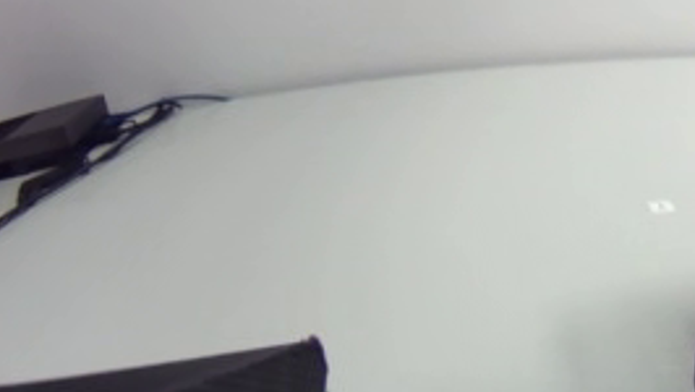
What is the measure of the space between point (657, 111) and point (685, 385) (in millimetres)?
378

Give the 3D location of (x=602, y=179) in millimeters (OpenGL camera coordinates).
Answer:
(207, 15, -452)

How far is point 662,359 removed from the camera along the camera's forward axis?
27.5cm

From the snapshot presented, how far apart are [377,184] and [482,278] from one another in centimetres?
17.1

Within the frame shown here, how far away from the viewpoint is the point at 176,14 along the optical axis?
2.603 ft

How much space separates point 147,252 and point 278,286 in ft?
0.51

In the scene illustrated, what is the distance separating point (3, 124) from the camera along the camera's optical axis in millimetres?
853

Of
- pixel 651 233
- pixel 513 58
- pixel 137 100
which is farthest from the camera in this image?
pixel 137 100

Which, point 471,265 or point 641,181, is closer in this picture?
point 471,265

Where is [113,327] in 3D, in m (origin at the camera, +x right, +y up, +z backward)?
(-0.181, -0.094, -0.416)

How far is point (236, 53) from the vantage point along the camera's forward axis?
2.658ft

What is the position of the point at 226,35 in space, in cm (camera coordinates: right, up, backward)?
(-17.7, 22.0, -79.9)

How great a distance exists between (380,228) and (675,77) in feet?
1.40

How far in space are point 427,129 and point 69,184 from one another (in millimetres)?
450

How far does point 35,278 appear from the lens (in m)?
0.51

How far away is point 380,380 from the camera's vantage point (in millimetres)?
318

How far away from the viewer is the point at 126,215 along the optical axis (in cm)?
57.7

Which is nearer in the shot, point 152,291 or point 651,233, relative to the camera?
point 651,233

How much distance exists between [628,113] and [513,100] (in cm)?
13.1

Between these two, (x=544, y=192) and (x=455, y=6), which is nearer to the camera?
(x=544, y=192)

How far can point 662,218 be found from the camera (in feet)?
1.27

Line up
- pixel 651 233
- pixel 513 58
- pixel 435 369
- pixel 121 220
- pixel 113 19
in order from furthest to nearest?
pixel 113 19, pixel 513 58, pixel 121 220, pixel 651 233, pixel 435 369

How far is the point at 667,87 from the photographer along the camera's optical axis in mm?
596
